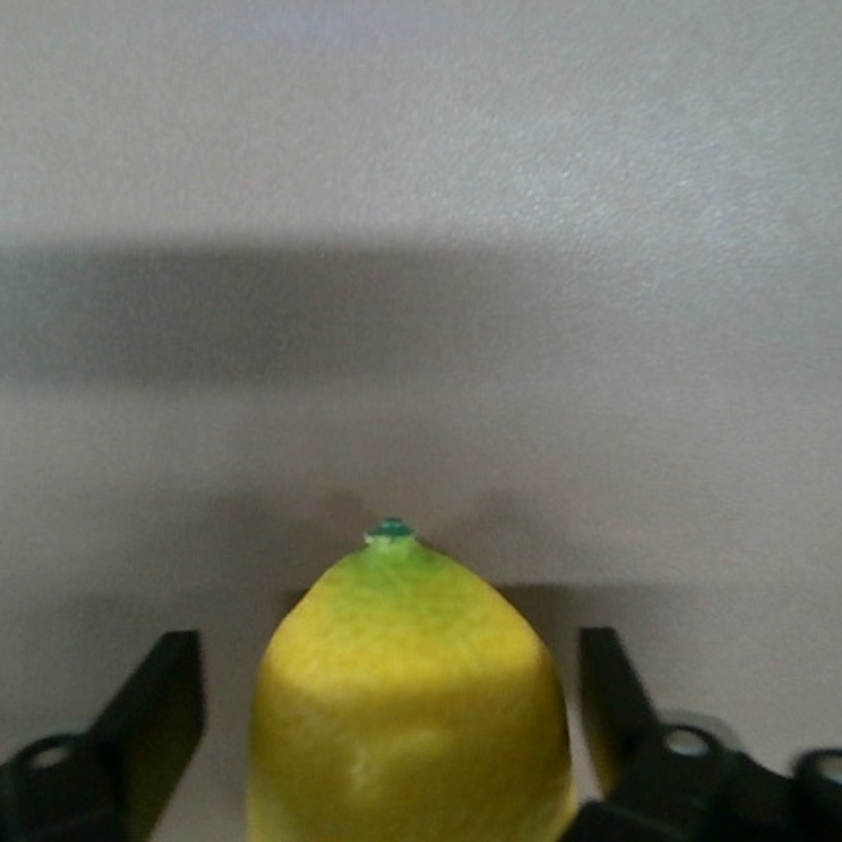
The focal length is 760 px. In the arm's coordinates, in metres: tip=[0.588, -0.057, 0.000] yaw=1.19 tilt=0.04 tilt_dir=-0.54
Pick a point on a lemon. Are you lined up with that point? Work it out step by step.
Lemon: at (408, 705)
Spot straight below the gripper: (391, 650)
Gap right in the image ≈ 0.005 m
Gap up in the image ≈ 0.014 m (as if seen from straight overhead; perspective puts the point's pixel below the landing spot)
Image right, in the arm's axes = (cos(yaw), sin(yaw)) = (cos(1.19), sin(1.19)) = (0.372, 0.928)
Image up, in the arm's axes = (-sin(yaw), cos(yaw)) = (-0.928, 0.372)
Move = gap right * image right + gap up * image up = 0.005 * (0.372, 0.928) + 0.014 * (-0.928, 0.372) = (-0.011, 0.010) m
Target = tip + move = (0.588, -0.057) + (-0.011, 0.010) = (0.577, -0.047) m
Length of the move = sqrt((-0.011)^2 + 0.010^2) = 0.015 m
Lined up (within 0.02 m)? 0.015 < 0.02, so yes
